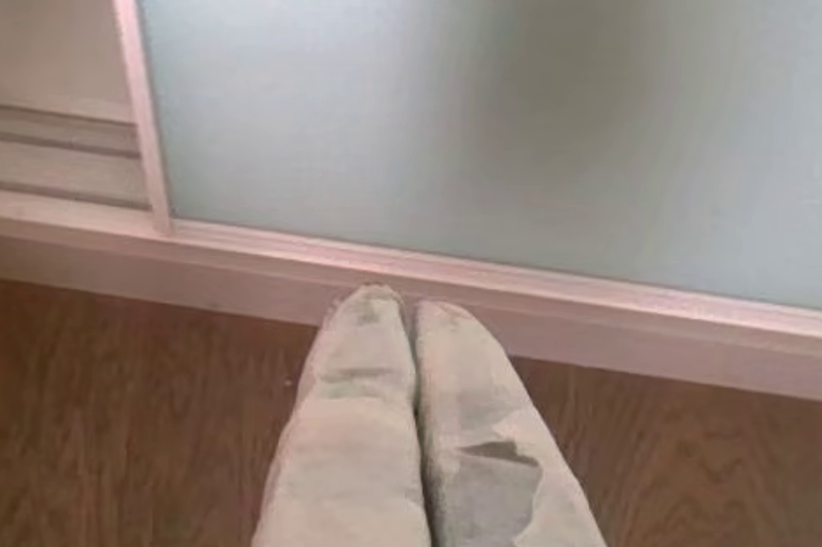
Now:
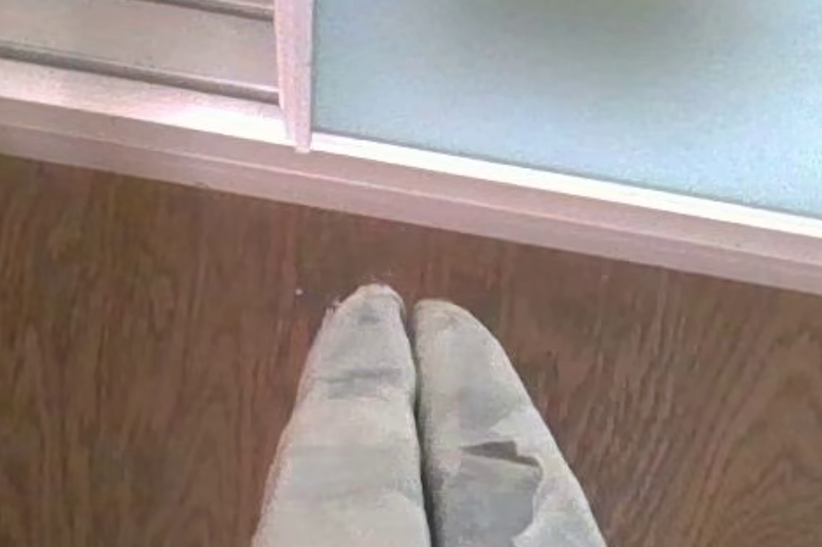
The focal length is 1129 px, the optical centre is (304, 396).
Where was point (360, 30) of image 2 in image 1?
[330, 140]
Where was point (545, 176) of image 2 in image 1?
[472, 278]
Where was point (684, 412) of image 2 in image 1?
[599, 469]
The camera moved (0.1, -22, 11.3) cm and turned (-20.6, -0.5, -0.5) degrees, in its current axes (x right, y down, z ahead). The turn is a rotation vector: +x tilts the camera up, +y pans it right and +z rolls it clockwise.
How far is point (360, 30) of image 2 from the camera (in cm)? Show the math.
In image 1: (330, 140)
Lens distortion: small
Without the rotation = (330, 140) rotated by (20.6, 0.5, 0.5) degrees = (350, -348)
Disparity in y = -348 - 30 = -378 px
Pixels from centre = -348 - 396 = -744 px
Depth = (focal length × move down - pixels from centre × move ahead) / disparity = (1129 × (-22) - (-744) × 11.3) / (-378) = (-24838 - (-8407.2)) / (-378) = -16430.8 / (-378) = 43.5 cm
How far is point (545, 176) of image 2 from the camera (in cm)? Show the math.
In image 1: (472, 278)
Lens distortion: small
Without the rotation = (472, 278) rotated by (20.6, 0.5, 0.5) degrees = (505, -167)
Disparity in y = -167 - 176 = -343 px
Pixels from centre = -167 - 396 = -563 px
Depth = (focal length × move down - pixels from centre × move ahead) / disparity = (1129 × (-22) - (-563) × 11.3) / (-343) = (-24838 - (-6361.9)) / (-343) = -18476.1 / (-343) = 53.9 cm
